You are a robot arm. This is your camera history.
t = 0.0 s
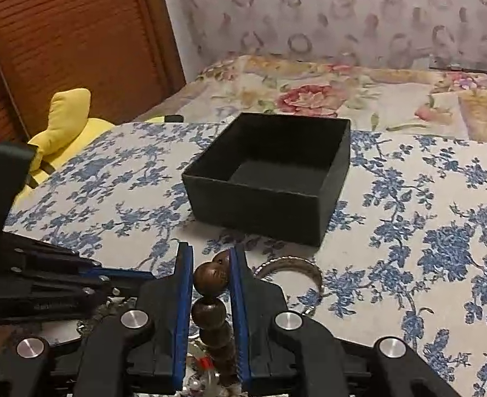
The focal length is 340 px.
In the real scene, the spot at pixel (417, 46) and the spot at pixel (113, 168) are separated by 2003 millimetres, point to point.
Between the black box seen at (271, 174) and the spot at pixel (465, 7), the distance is 1972 millimetres.
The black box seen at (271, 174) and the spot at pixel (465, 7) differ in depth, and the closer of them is the black box seen at (271, 174).
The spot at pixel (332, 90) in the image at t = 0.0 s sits 1210 millimetres from the camera.
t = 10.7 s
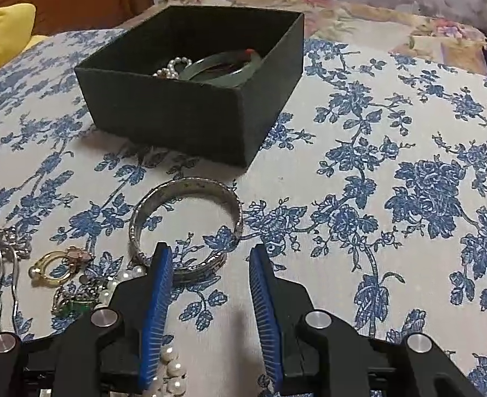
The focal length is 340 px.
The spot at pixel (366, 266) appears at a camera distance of 158 millimetres.
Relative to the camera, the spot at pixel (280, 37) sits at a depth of 250 millimetres.
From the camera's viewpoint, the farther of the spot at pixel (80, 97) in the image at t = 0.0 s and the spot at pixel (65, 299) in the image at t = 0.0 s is the spot at pixel (80, 97) in the image at t = 0.0 s.
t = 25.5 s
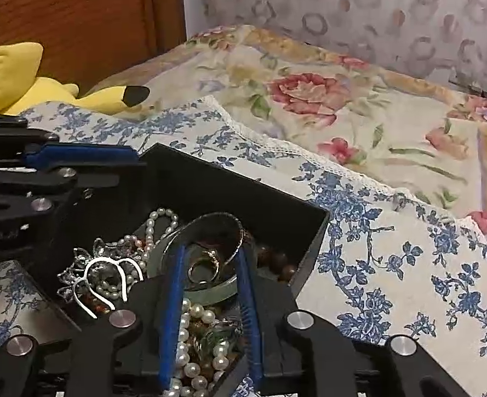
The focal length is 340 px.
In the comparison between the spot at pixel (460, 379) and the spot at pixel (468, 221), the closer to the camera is the spot at pixel (460, 379).
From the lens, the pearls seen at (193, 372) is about 151 millimetres away.
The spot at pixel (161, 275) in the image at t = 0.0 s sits 288 millimetres from the camera.
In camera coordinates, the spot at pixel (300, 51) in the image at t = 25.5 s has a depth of 1204 millimetres.
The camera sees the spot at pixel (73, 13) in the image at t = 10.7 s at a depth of 946 millimetres.
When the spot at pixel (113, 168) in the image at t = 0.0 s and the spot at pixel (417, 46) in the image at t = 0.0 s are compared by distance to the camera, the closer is the spot at pixel (113, 168) in the image at t = 0.0 s.
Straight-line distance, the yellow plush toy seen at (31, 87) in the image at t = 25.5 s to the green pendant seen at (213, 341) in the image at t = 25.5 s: 647 millimetres.
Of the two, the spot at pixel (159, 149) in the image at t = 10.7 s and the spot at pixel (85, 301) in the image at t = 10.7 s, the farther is the spot at pixel (159, 149) in the image at t = 10.7 s.
